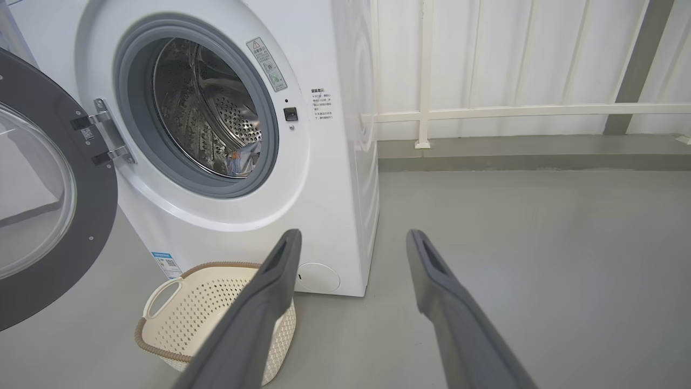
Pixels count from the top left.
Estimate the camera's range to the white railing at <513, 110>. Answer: 102.7 cm
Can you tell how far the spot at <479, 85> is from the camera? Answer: 102.9 cm
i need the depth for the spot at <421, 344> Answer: 50.4 cm
